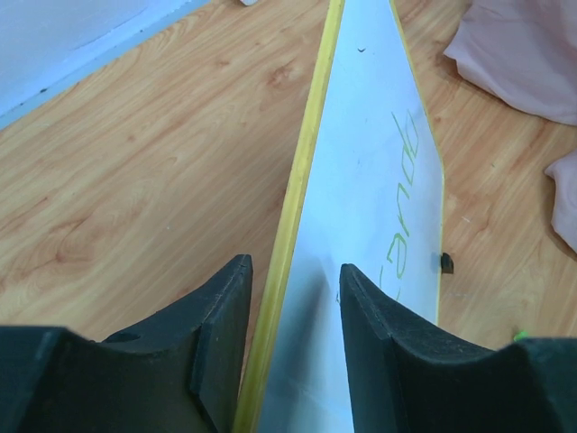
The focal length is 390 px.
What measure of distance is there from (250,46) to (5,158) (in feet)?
0.991

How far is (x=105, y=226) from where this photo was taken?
1.242 feet

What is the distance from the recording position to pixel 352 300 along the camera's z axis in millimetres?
107

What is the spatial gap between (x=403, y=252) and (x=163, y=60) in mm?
370

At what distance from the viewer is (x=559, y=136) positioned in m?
0.509

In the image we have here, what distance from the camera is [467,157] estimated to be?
0.474 m

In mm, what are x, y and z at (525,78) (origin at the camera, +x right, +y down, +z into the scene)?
(322, -188, 519)

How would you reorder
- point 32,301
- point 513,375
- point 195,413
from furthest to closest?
1. point 32,301
2. point 195,413
3. point 513,375

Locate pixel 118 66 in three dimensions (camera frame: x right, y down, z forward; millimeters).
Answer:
(-198, -175, 457)

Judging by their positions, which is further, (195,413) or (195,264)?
(195,264)

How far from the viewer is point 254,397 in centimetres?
10.9

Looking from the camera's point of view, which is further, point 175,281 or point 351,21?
point 175,281

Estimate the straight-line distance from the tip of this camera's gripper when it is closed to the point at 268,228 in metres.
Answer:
0.253

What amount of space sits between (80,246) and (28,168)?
10.3 centimetres

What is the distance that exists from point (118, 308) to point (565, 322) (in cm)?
45.1

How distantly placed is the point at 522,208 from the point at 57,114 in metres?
0.537

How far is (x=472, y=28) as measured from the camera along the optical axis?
1.777 ft

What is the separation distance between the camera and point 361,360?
0.298 feet

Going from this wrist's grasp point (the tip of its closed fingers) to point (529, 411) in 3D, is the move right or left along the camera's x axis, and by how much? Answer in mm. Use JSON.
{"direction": "right", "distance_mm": 18}

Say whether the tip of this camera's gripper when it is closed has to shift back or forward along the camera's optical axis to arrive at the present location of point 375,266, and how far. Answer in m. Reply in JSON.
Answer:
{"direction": "forward", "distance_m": 0.067}

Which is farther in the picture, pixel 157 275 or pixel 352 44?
pixel 157 275

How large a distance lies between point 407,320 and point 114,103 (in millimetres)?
438

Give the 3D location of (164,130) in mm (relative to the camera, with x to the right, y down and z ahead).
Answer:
(-136, -95, 431)

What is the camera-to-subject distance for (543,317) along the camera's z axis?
40.1 centimetres

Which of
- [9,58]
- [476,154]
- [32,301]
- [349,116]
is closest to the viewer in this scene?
[349,116]

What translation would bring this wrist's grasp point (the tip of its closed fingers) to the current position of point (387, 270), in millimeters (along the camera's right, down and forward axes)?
(58, 13, 88)

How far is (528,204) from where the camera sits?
457 mm
